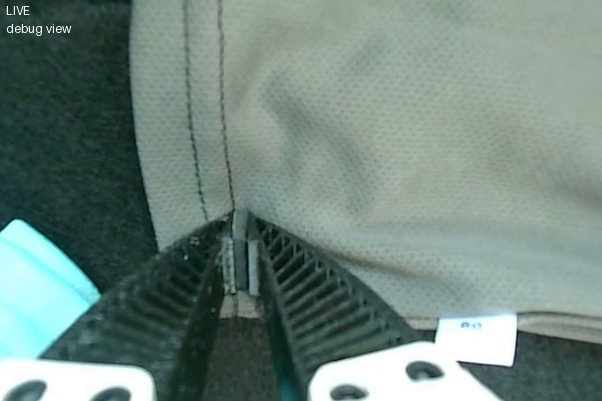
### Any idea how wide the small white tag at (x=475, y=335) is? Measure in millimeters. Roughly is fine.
14

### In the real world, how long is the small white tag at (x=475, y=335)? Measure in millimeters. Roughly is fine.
25

